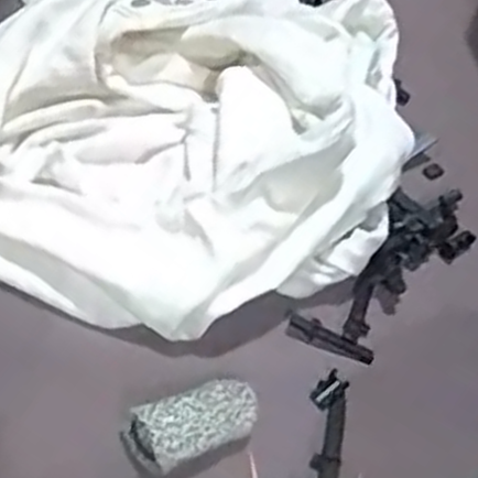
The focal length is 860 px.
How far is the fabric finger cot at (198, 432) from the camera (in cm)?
30.6
